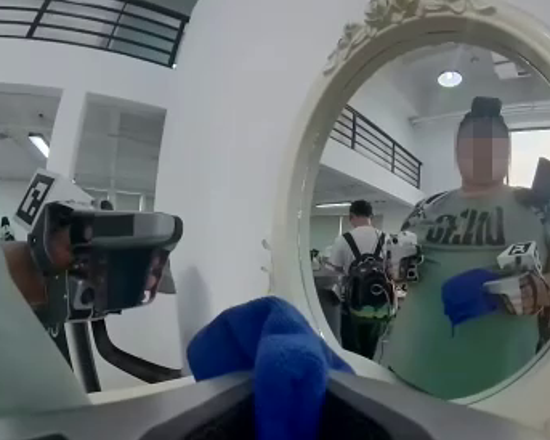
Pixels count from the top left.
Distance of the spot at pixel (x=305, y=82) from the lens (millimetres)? 508
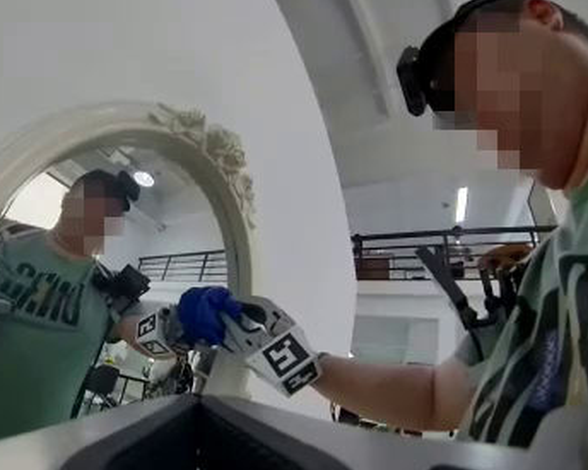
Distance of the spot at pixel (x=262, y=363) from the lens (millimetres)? 337
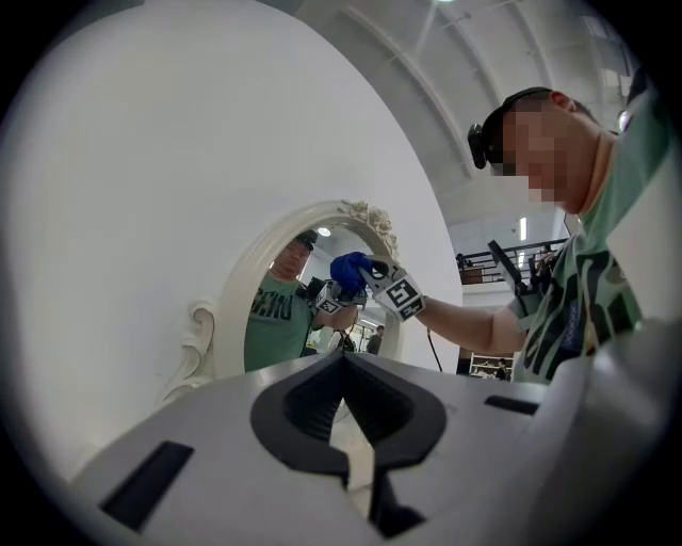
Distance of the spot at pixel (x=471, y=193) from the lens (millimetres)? 3743
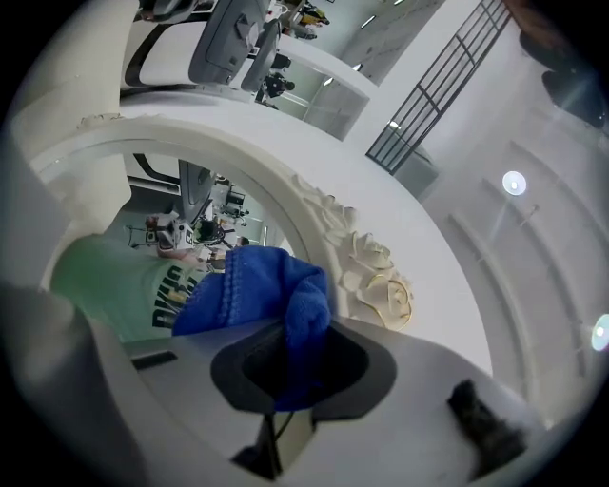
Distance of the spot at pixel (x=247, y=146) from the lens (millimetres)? 203
